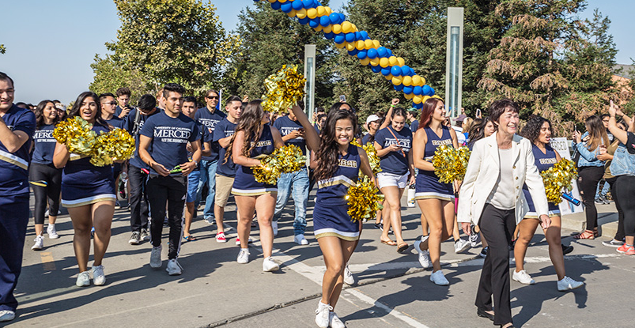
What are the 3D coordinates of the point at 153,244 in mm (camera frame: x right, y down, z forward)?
(-1979, 975, 6799)

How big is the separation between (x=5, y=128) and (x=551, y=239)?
5542 mm

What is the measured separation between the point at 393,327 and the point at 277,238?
448 centimetres

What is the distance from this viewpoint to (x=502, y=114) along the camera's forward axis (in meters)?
5.29

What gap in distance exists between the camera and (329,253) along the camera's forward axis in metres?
4.87

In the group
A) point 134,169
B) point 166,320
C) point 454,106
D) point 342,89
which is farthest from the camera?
point 342,89

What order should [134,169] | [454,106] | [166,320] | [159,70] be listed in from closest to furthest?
[166,320] < [134,169] < [454,106] < [159,70]

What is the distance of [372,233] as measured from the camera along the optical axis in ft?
31.8

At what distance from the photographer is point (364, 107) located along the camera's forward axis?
4208cm

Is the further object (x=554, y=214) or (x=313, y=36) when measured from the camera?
(x=313, y=36)

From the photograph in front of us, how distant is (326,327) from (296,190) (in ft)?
15.2

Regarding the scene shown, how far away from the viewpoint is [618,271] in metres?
7.23

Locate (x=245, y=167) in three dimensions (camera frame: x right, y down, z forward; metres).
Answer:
(-0.90, 0.05, 7.02)

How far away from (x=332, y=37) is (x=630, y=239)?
7.58 m

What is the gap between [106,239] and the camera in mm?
6131

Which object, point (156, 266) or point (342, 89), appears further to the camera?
point (342, 89)

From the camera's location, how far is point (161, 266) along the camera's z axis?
23.1 feet

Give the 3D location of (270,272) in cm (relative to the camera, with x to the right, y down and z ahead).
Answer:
(-57, 129, 673)

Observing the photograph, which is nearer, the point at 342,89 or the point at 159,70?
the point at 159,70

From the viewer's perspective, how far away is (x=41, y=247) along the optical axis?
8.18 m

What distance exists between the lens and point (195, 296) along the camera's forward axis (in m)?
5.73

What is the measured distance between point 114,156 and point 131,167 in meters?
3.08

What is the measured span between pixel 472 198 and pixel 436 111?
1756 mm
